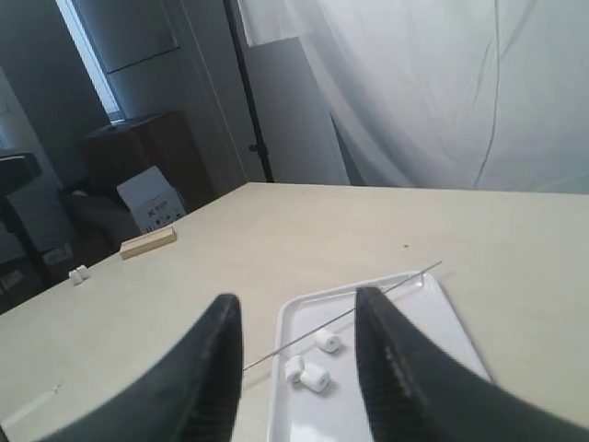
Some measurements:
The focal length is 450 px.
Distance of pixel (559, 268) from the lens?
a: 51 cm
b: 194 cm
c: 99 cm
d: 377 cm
a: 51 cm
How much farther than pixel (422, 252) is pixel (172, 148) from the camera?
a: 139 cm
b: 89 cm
a: 139 cm
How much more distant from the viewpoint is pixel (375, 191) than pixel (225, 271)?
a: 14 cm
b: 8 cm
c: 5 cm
a: 14 cm
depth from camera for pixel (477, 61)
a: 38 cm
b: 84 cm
b: 84 cm
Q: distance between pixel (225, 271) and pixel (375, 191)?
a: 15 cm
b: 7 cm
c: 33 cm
c: 33 cm
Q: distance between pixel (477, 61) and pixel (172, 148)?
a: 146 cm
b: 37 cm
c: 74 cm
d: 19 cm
a: 146 cm
